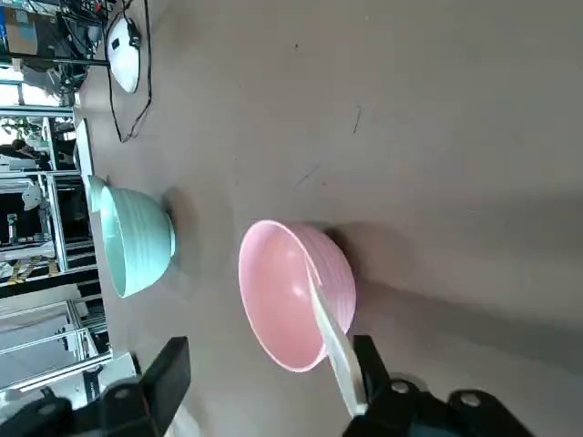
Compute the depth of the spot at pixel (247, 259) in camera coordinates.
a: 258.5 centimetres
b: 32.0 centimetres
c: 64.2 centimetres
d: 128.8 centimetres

b

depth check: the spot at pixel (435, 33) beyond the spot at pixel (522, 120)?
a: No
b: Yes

b

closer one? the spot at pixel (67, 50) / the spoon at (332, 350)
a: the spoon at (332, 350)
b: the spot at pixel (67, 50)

a

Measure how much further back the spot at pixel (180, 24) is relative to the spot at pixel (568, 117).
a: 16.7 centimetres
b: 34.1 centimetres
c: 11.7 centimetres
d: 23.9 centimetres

b

